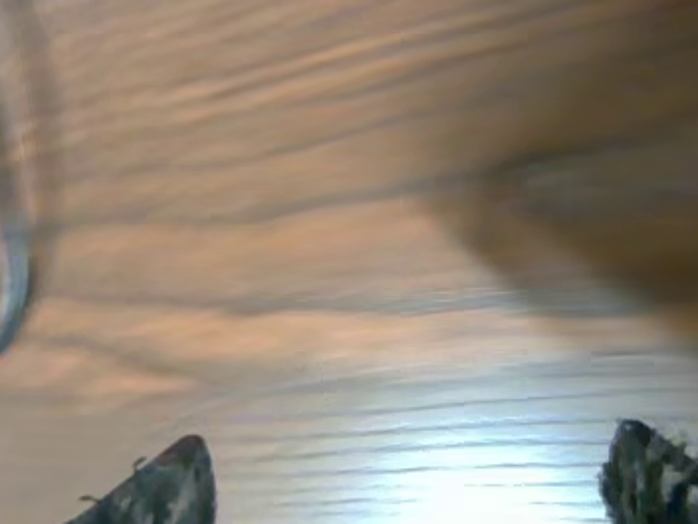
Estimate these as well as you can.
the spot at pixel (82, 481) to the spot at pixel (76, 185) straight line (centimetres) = 9
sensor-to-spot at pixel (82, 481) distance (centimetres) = 21
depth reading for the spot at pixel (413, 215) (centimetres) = 16
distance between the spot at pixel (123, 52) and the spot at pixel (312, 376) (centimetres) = 11
